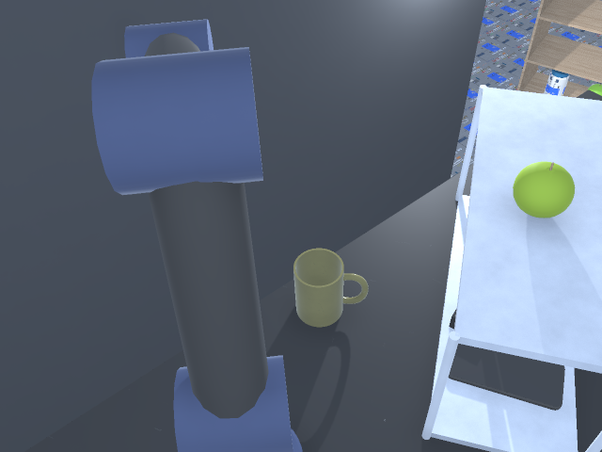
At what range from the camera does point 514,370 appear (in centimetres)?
79.6

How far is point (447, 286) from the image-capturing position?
907 mm

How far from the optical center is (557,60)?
209.0cm

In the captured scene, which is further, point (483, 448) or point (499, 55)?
point (499, 55)

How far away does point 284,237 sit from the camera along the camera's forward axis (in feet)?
4.653

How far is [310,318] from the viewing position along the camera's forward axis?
0.867 metres

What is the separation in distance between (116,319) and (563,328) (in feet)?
2.941

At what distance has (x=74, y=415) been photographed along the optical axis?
1.296 meters

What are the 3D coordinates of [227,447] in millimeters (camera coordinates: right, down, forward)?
(-71, 214, 564)

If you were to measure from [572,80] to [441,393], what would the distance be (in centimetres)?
235.0

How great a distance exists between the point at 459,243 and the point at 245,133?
0.645m

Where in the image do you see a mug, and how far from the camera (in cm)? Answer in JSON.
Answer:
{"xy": [326, 298], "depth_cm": 82.8}

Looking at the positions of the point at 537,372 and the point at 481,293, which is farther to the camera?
the point at 537,372

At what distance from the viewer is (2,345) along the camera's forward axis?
104.9 centimetres

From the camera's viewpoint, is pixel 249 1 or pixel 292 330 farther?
pixel 249 1

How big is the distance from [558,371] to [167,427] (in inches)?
20.96

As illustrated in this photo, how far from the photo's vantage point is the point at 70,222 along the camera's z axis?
39.01 inches

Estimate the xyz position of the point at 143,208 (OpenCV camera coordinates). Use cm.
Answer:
(-29.1, -3.2, 107.7)
